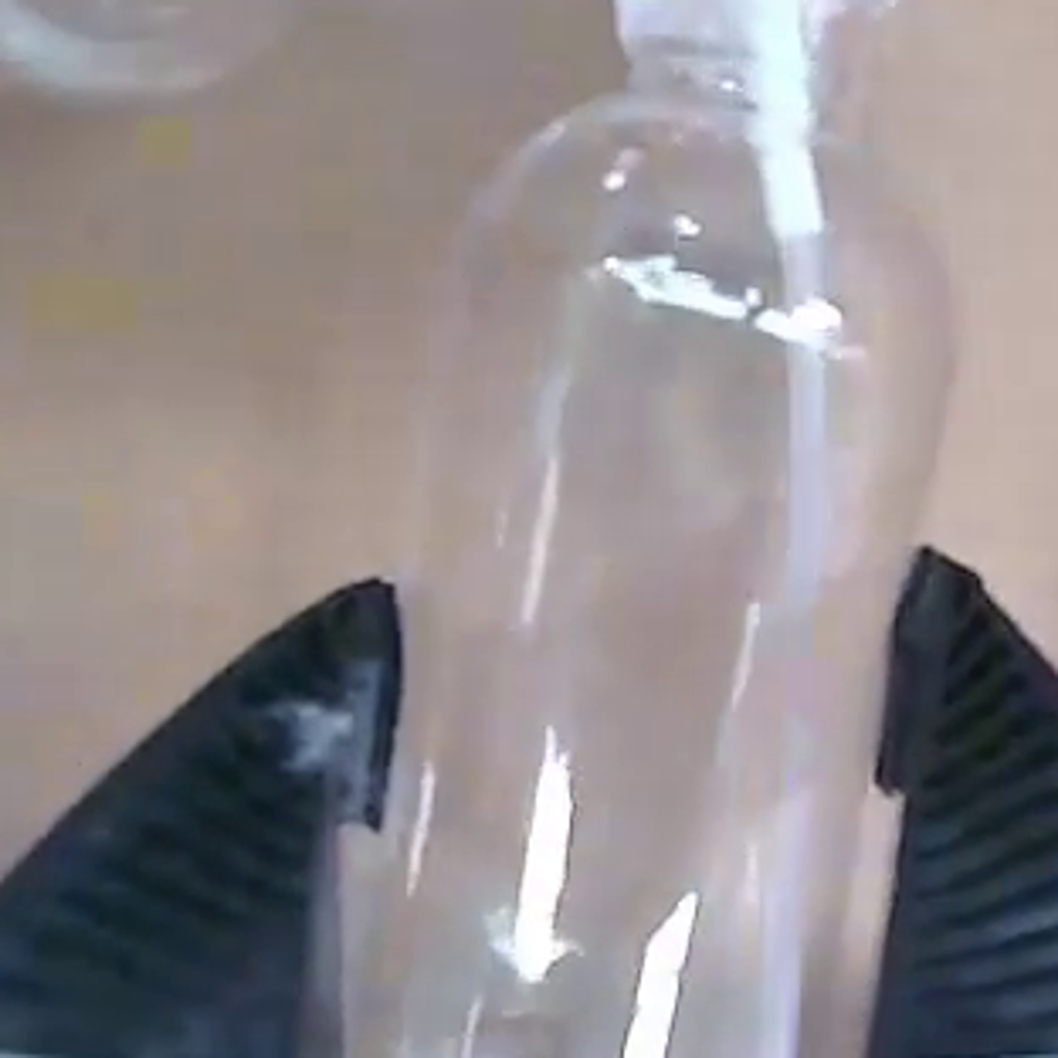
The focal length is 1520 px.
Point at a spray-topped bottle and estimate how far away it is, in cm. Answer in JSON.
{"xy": [686, 391], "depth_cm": 13.2}
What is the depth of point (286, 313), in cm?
14.9
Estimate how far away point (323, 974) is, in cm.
8.7
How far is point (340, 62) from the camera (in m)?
0.146
